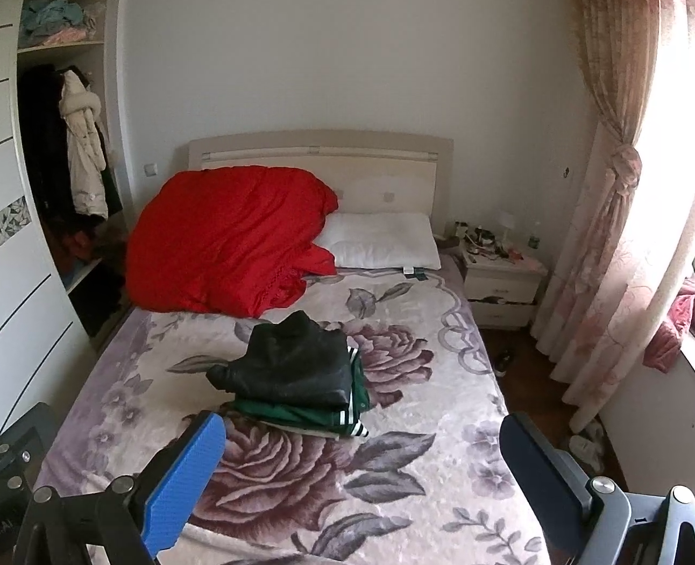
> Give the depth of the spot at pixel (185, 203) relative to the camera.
Around 5 feet.
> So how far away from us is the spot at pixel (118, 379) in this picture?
Roughly 3 feet from the viewpoint.
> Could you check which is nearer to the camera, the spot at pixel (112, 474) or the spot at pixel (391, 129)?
Pretty sure it's the spot at pixel (112, 474).
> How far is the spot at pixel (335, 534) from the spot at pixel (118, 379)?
Around 3 feet.
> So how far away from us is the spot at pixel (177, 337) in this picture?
Estimated at 4 feet.
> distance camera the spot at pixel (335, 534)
Approximately 2 feet.
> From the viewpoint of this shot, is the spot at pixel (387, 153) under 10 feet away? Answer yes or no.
Yes.
